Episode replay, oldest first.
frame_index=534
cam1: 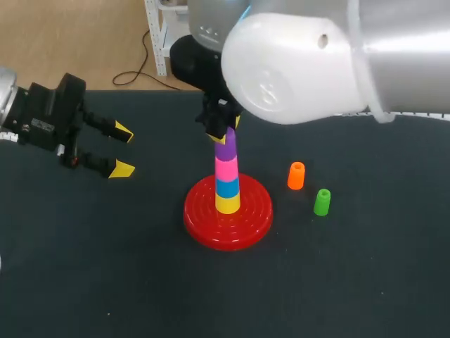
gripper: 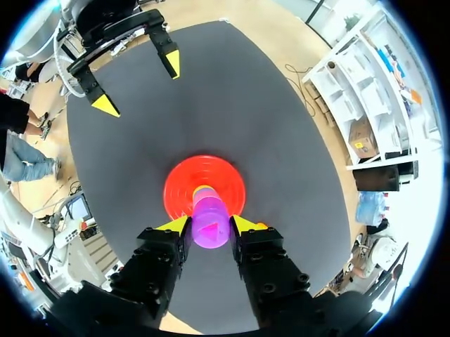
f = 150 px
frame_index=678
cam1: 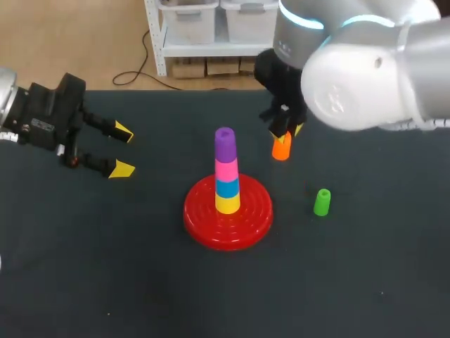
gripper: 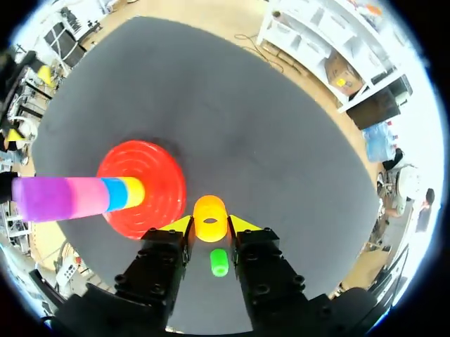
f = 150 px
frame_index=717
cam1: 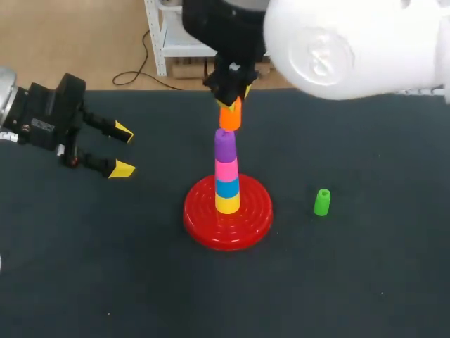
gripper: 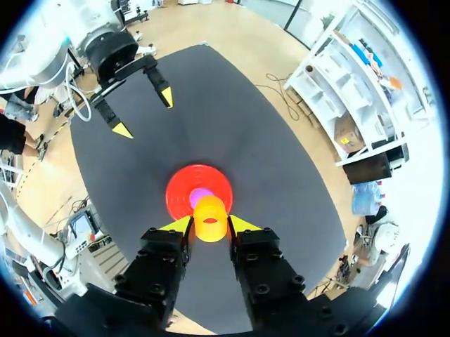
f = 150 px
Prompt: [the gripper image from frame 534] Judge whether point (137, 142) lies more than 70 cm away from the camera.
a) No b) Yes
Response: a) No

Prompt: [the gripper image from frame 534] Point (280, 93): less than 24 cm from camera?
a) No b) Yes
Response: a) No

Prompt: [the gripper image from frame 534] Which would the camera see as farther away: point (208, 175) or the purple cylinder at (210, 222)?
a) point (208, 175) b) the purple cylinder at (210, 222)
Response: a) point (208, 175)

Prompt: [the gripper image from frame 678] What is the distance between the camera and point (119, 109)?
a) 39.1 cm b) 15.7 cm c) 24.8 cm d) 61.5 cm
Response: c) 24.8 cm

